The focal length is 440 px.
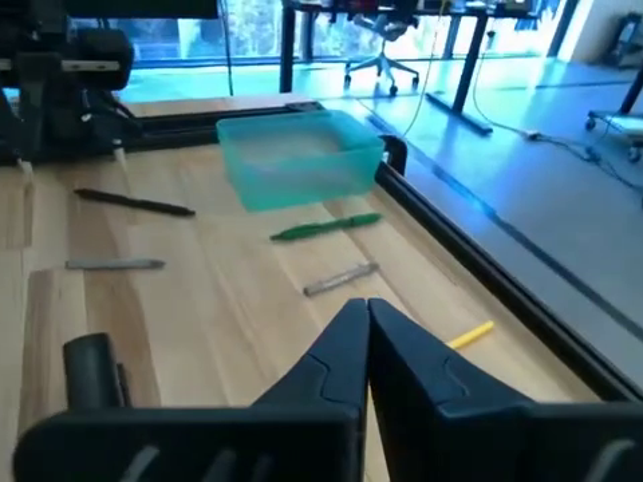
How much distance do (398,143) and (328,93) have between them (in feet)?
9.600

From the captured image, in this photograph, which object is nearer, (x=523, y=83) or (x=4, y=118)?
(x=4, y=118)

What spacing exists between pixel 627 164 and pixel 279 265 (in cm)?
326.2

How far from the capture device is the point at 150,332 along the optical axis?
0.355 metres

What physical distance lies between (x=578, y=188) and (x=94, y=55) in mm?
2740

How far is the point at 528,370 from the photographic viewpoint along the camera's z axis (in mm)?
359

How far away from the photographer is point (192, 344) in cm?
34.9

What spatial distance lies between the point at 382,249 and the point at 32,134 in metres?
0.336

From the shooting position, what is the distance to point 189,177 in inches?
21.81

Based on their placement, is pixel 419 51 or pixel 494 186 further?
pixel 419 51

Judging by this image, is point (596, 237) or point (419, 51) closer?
point (596, 237)

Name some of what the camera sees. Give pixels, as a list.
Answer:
- windows (255, 20)

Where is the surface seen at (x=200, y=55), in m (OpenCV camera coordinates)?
(-0.958, -1.469, 3.430)

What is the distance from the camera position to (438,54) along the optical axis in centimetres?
387.4

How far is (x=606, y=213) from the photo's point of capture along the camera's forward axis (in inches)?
91.00

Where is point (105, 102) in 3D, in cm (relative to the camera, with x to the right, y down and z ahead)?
(-29.6, -19.0, 59.4)

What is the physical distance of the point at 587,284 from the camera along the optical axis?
1.809 metres

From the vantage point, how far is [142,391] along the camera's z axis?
1.023ft
